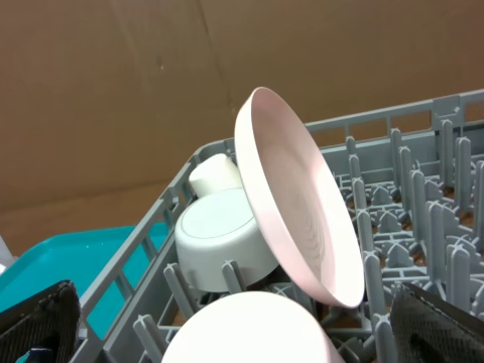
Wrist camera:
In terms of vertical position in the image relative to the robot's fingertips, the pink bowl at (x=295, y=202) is further up.
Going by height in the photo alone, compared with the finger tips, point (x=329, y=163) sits higher.
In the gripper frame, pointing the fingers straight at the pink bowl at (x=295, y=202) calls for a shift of 2.1 inches to the right and 2.7 inches down.
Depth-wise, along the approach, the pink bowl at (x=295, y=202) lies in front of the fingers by 7.4 inches.
